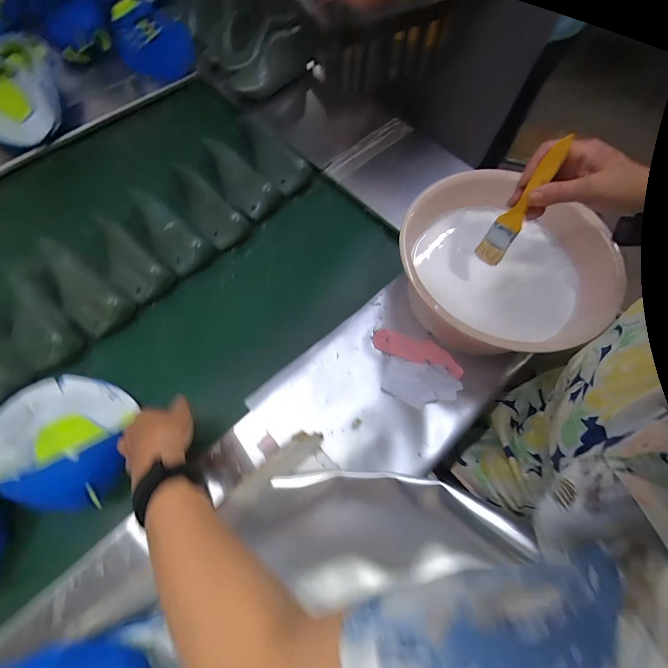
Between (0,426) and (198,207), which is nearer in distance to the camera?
(0,426)

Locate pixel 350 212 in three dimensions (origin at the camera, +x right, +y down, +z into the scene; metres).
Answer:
(0.035, -0.261, 0.672)

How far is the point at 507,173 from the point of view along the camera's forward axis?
1.701ft

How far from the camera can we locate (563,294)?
0.49m

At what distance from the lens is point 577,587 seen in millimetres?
125

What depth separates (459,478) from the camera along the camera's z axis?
1.649 ft

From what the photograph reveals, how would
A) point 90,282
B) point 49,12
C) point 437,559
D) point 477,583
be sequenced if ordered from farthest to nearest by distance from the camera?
point 49,12 > point 90,282 > point 437,559 > point 477,583

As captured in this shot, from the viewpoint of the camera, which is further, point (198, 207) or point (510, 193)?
point (198, 207)

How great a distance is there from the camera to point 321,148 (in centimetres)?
87.9

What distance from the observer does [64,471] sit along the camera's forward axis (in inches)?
15.01

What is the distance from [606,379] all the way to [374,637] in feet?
0.84

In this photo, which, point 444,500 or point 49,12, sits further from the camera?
point 49,12

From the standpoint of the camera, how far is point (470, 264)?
50.7 centimetres

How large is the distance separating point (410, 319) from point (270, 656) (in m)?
0.46

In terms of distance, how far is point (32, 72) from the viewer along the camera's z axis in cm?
68.7

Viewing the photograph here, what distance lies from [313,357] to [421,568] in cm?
31.9

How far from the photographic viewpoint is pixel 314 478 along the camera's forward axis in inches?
16.73

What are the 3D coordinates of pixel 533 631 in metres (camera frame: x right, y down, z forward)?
(0.079, 0.117, 0.123)

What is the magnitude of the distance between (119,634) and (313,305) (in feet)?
1.94

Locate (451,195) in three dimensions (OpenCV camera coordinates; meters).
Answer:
(0.198, -0.234, 0.527)

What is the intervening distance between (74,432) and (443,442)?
0.54 metres

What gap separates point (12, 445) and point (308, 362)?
42.1 centimetres

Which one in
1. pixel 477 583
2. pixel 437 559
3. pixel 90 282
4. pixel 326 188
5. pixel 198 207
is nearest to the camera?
pixel 477 583
